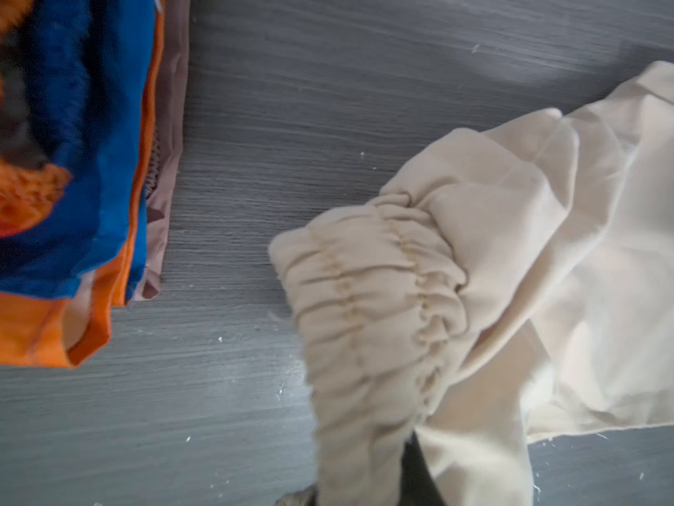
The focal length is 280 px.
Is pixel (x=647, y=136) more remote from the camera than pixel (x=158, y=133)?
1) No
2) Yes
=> 2
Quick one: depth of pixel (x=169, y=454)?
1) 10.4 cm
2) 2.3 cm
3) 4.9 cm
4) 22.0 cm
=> 4
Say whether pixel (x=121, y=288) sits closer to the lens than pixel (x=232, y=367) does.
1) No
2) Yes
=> 2
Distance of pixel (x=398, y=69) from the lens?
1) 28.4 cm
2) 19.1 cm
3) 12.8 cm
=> 2
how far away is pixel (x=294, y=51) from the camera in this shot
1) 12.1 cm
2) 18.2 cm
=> 2
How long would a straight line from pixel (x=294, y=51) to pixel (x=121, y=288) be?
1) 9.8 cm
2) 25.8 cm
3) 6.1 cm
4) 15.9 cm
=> 4
